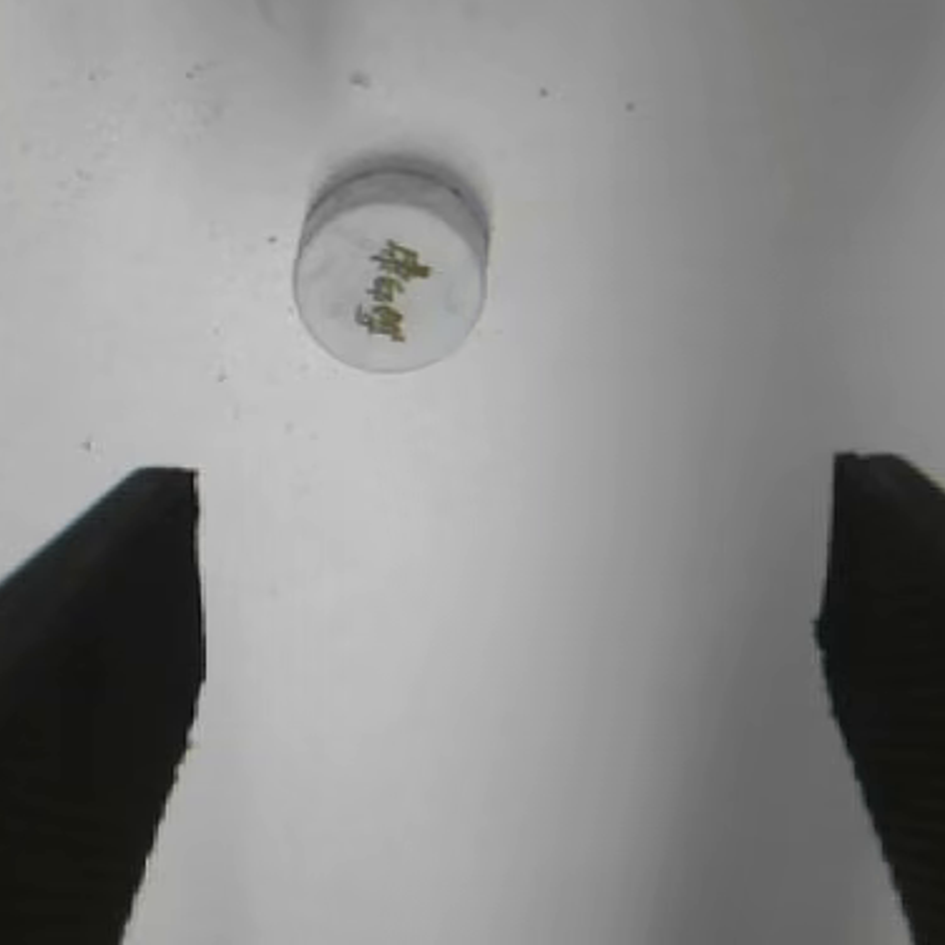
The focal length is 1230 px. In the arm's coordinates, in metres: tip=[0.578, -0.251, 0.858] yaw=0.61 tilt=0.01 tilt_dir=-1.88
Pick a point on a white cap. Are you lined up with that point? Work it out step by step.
White cap: pixel (390, 272)
Spot straight below the gripper: (516, 247)
Offset right in the image ≈ -0.018 m
Offset up in the image ≈ 0.000 m
Image right, in the arm's axes = (cos(yaw), sin(yaw)) = (cos(0.61), sin(0.61)) = (0.820, 0.573)
Image up, in the arm's axes = (-sin(yaw), cos(yaw)) = (-0.573, 0.820)
Move = offset right × image right + offset up × image up = -0.018 × (0.820, 0.573) + 0.000 × (-0.573, 0.820) = (-0.015, -0.010) m
New position = tip + move = (0.578, -0.251) + (-0.015, -0.010) = (0.563, -0.261) m
Length of the move = √((-0.015)² + (-0.010)²) = 0.018 m
Lined up (within 0.02 m)? 0.018 < 0.02, so yes
